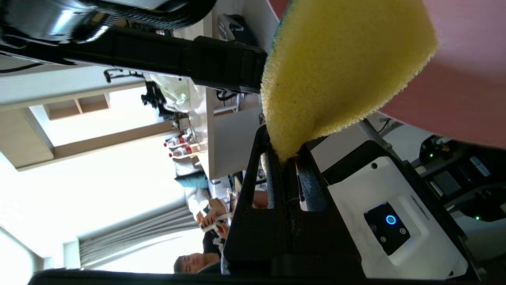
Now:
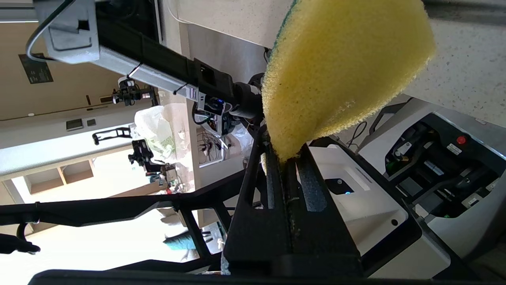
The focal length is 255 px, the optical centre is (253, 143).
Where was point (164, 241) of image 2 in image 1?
[175, 178]
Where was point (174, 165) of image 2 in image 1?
[187, 114]
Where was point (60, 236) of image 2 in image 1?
[79, 164]
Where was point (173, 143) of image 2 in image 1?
[188, 93]
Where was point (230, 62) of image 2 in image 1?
out of view
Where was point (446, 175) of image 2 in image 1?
[492, 177]
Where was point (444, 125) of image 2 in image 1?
out of view
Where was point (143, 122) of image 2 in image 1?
hidden
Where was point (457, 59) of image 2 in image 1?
out of view
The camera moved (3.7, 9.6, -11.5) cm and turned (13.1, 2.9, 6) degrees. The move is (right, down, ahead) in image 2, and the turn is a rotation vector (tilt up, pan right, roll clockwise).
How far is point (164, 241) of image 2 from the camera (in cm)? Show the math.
In image 1: (175, 178)
Lens distortion: small
With the camera's turn undone = (175, 178) rotated by (-13.1, -2.9, -6) degrees = (163, 251)
Shift in y = 251 − 241 = 10 px
Pixels from centre = 251 − 143 = 108 px
Depth = (focal length × move down − pixels from centre × move ahead) / shift = (255 × 9.6 − 108 × (-11.5)) / 10 = (2448 − (-1242)) / 10 = 3690 / 10 = 369.0 cm
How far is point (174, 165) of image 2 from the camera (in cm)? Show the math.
In image 1: (187, 114)
Lens distortion: small
With the camera's turn undone = (187, 114) rotated by (-13.1, -2.9, -6) degrees = (173, 180)
Shift in y = 180 − 165 = 15 px
Pixels from centre = 180 − 143 = 37 px
Depth = (focal length × move down − pixels from centre × move ahead) / shift = (255 × 9.6 − 37 × (-11.5)) / 15 = (2448 − (-425.5)) / 15 = 2873.5 / 15 = 191.6 cm
